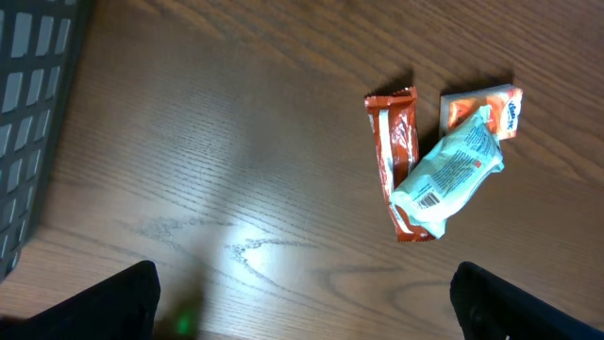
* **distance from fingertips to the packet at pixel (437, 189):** 9 inches
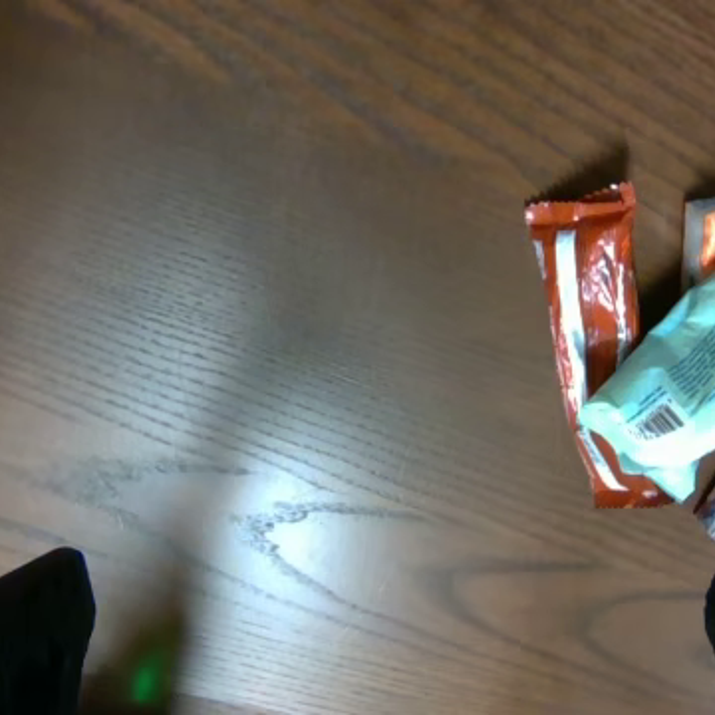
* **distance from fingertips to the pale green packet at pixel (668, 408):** 9 inches
